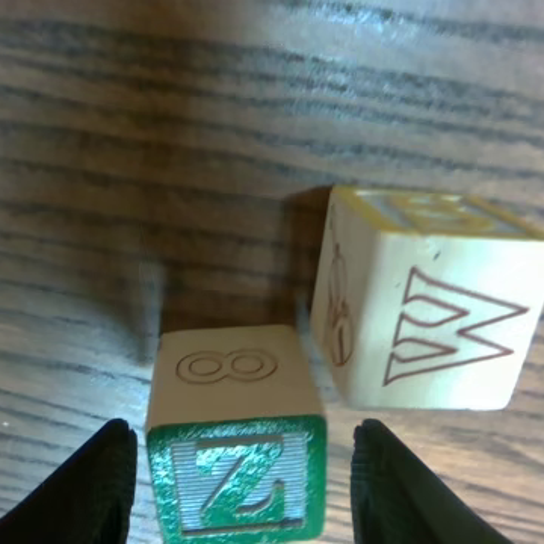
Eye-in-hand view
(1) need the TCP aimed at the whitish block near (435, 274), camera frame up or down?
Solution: up
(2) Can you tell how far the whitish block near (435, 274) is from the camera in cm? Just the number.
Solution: 7.2
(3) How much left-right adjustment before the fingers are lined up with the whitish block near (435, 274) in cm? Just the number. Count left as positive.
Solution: -3.0
